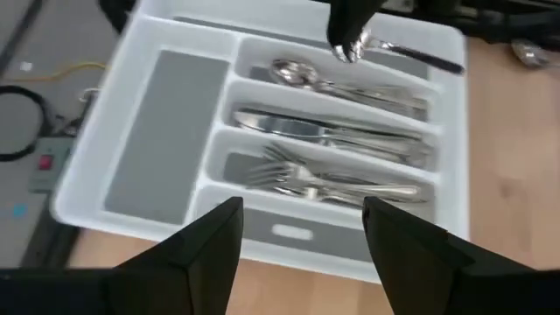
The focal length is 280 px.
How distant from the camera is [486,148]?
34.5 cm

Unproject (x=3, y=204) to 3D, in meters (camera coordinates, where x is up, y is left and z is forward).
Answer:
(-0.176, 1.115, 1.122)

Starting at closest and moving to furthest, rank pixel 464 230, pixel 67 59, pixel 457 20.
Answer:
1. pixel 464 230
2. pixel 457 20
3. pixel 67 59

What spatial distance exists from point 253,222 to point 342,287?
0.375 ft

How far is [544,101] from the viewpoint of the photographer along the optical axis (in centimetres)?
36.8

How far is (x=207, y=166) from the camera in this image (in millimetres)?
283

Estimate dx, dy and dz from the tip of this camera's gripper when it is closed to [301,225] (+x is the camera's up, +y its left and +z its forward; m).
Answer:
(-0.051, -0.011, 0.195)

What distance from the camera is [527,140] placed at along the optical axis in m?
0.350

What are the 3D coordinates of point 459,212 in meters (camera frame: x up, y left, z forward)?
(-0.051, -0.175, 0.277)

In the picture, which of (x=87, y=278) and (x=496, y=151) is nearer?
(x=87, y=278)

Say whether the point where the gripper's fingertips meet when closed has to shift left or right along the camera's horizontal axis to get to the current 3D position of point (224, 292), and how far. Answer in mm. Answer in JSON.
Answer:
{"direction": "left", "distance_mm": 27}

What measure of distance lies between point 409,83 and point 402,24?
72 millimetres

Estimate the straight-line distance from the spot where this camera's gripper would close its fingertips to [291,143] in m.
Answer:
0.188

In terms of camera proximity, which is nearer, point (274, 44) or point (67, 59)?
point (274, 44)

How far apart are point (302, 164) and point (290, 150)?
0.066 ft

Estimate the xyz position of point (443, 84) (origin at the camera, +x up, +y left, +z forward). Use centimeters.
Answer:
(9.3, -19.9, 34.6)

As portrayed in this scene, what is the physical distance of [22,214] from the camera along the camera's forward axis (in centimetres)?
111.2

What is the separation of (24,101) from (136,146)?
1304 millimetres

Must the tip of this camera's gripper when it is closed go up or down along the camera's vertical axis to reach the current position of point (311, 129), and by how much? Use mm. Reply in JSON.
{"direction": "up", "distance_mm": 55}

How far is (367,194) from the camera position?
30.4 centimetres

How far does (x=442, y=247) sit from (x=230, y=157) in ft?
0.906

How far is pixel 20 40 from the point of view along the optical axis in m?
1.346

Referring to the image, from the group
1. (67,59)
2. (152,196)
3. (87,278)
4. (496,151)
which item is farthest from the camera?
(67,59)

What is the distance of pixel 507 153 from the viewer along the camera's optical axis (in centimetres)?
34.4

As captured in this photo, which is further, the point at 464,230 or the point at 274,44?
the point at 274,44

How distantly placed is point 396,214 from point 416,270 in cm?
1.8

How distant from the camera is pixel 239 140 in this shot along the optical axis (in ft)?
1.005
